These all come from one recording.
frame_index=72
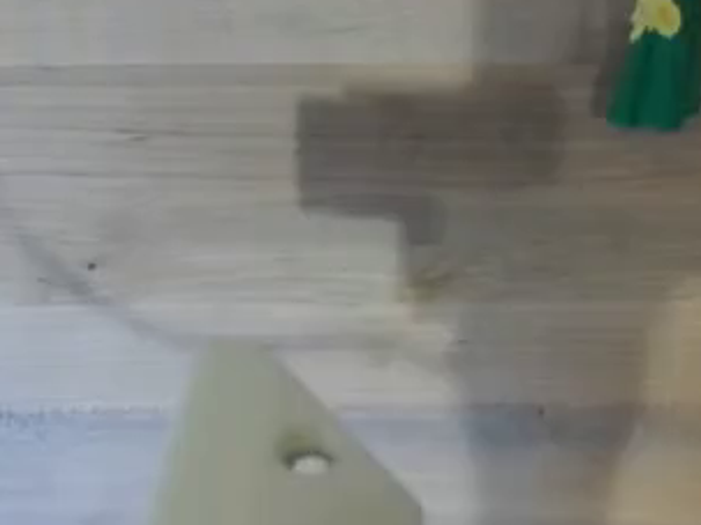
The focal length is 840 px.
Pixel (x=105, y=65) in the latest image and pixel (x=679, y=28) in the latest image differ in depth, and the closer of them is pixel (x=679, y=28) in the latest image.
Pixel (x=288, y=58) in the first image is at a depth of 11.5 inches.
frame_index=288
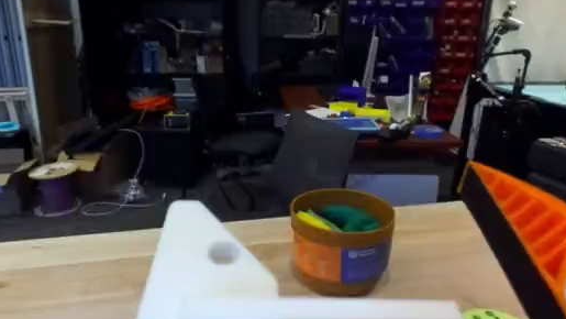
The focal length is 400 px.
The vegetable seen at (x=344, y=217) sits 22.3 inches from the camera.
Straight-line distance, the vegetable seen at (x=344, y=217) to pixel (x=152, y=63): 145.2 inches.
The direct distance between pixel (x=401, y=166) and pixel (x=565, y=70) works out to 56.5 inches.
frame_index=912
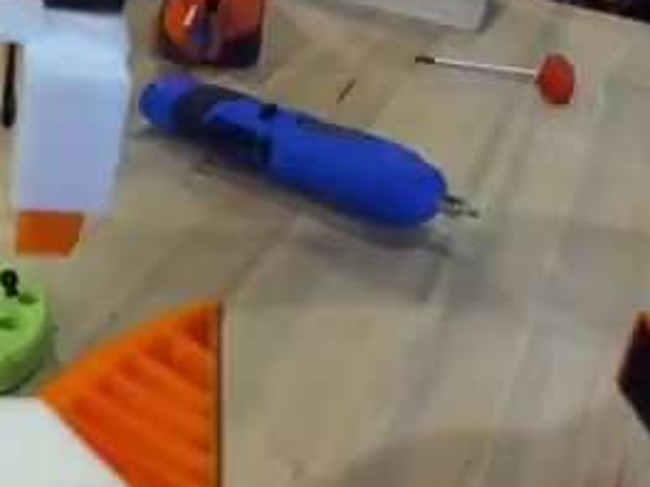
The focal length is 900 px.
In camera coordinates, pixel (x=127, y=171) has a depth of 21.8 inches.
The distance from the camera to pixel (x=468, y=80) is 29.8 inches.
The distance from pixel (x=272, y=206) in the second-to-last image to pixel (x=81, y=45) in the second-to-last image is 88.0 inches.
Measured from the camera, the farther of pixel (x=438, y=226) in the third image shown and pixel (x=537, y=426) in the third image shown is pixel (x=438, y=226) in the third image shown.
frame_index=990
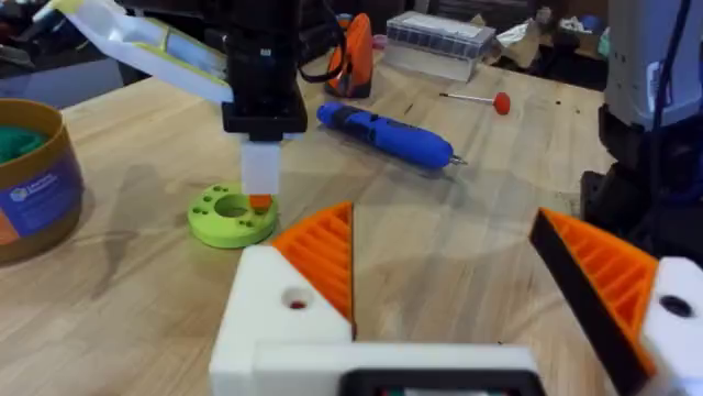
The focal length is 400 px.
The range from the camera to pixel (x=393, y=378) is 4.1 inches.
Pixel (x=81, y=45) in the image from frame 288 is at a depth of 137.3 inches.
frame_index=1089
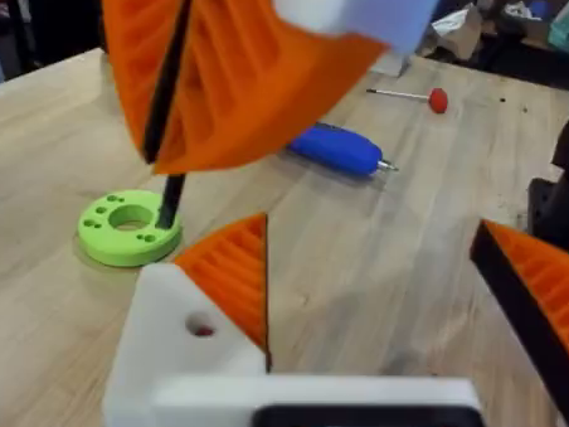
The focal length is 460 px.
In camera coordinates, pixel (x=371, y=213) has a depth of 19.2 inches.
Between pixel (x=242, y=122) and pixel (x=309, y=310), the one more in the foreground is pixel (x=242, y=122).
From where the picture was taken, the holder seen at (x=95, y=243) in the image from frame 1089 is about 14.7 inches away.
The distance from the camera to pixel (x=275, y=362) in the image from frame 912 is 16.9 inches.
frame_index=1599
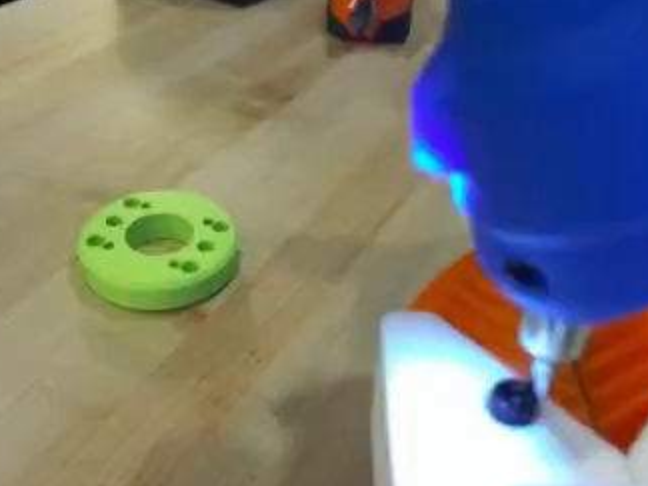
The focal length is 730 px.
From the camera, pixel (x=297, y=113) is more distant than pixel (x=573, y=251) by 19.0 inches.
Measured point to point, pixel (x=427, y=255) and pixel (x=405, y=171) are 3.8 inches apart.
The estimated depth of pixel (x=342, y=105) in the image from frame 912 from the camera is 26.8 inches.
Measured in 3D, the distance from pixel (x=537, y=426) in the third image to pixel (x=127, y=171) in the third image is 11.3 inches.
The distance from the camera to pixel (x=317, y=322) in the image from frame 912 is 18.1 inches.
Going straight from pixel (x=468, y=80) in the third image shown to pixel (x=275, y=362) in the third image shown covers 15.8 inches.
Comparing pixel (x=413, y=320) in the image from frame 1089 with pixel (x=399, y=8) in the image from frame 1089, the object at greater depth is pixel (x=413, y=320) in the image from frame 1089.
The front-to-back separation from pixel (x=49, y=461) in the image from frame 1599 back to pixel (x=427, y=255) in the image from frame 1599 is 5.1 inches.
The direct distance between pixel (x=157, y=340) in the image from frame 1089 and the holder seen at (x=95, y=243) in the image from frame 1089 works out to 11.8 inches.
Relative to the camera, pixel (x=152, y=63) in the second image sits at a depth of 151.4 inches.
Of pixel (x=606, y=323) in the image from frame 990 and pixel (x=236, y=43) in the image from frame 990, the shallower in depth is pixel (x=606, y=323) in the image from frame 990.
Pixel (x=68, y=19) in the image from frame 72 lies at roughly 11.6 inches from the camera.
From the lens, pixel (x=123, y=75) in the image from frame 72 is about 11.8 inches away.
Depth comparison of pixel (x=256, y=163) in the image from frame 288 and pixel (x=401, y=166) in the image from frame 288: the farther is pixel (x=256, y=163) in the image from frame 288.
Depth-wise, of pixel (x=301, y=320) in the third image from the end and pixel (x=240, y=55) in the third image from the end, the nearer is pixel (x=301, y=320) in the third image from the end.
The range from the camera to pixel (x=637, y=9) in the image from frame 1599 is 3.0 inches.
